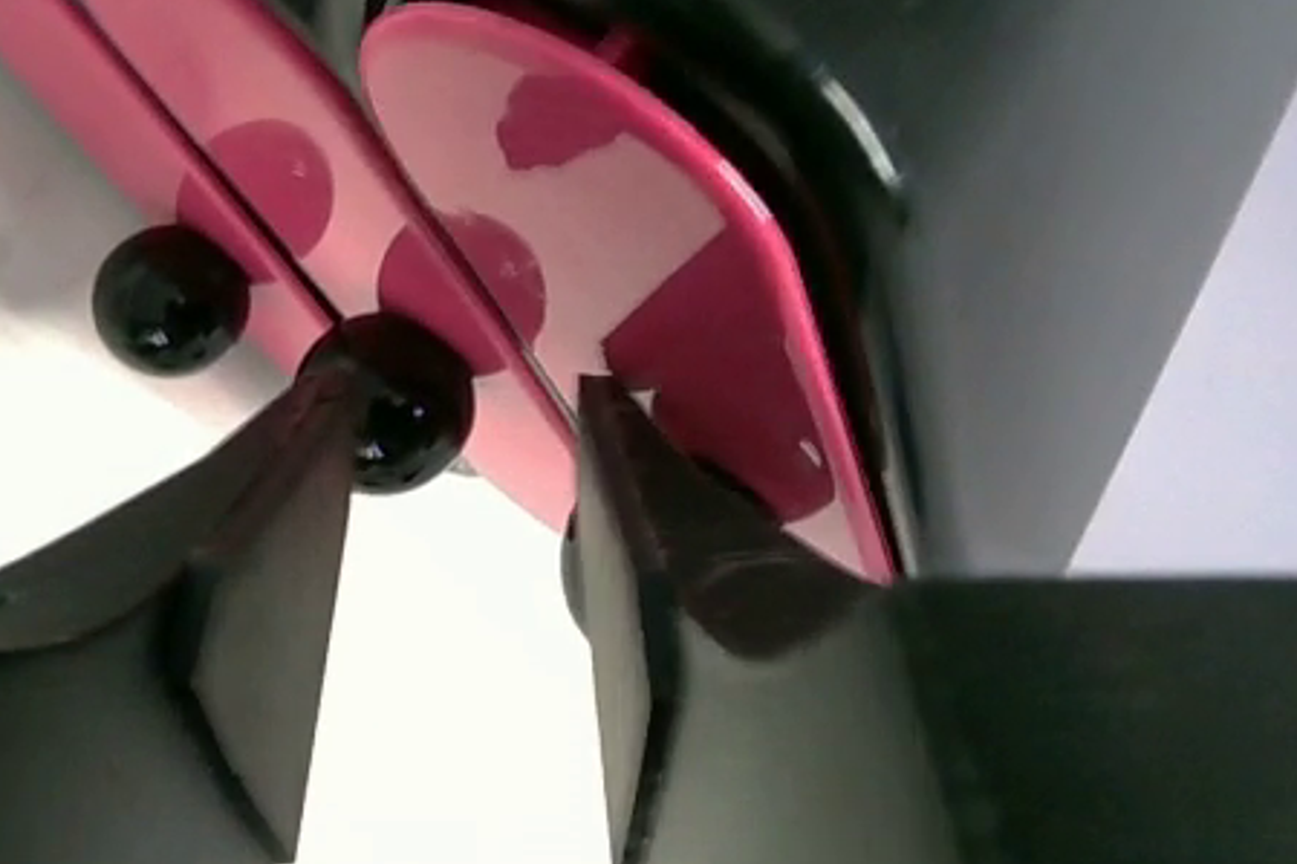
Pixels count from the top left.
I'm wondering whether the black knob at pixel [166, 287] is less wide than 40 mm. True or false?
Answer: true
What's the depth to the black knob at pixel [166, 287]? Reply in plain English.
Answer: It's about 212 mm away.
